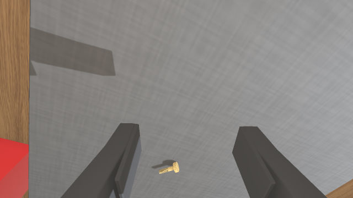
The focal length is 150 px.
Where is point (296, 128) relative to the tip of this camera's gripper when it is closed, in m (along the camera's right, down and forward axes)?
(0.157, 0.014, 0.109)

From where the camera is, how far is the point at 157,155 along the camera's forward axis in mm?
229

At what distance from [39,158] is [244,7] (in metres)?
0.320

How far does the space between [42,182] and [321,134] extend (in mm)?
434

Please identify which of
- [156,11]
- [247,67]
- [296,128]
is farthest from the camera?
[296,128]

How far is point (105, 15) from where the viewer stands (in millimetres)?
136

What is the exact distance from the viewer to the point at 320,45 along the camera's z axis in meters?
0.156

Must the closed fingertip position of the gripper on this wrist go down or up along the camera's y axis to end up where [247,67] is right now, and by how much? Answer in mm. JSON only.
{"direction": "up", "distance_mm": 60}

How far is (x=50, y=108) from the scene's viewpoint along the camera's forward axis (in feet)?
0.597

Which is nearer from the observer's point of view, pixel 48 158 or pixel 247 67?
pixel 247 67

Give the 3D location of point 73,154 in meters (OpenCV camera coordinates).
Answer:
(-0.147, 0.081, 0.222)

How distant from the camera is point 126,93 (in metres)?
0.176

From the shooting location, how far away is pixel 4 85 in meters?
1.098

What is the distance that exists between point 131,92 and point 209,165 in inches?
6.68

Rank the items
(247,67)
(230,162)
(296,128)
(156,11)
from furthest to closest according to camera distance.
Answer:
1. (230,162)
2. (296,128)
3. (247,67)
4. (156,11)

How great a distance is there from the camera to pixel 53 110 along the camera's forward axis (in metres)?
0.183

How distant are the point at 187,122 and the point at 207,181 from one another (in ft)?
0.457

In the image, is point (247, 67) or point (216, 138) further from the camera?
point (216, 138)

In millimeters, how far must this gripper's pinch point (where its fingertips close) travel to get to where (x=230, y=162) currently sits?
176

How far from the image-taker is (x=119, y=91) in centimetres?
17.4

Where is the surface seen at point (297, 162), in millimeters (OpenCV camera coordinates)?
(196, 102, 250)

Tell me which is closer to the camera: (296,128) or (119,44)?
(119,44)

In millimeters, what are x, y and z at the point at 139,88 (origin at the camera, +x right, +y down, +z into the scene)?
(-41, -12, 173)

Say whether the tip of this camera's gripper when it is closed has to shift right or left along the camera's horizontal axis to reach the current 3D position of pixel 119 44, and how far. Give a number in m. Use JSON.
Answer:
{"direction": "left", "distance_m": 0.063}

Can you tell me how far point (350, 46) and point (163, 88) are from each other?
0.198 m

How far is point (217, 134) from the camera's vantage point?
21.3 centimetres

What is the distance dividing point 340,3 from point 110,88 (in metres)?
0.235
